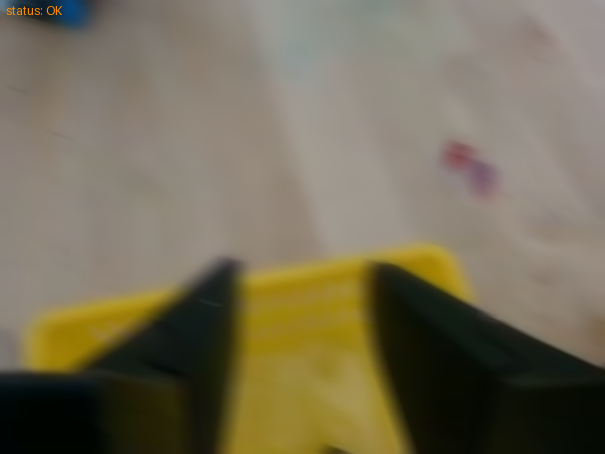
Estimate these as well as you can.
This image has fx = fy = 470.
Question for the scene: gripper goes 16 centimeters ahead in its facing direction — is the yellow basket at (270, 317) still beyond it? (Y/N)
N
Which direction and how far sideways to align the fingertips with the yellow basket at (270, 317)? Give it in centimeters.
Maybe 0.6 centimeters left.
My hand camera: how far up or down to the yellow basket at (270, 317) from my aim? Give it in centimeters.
I'd say 5.7 centimeters down.
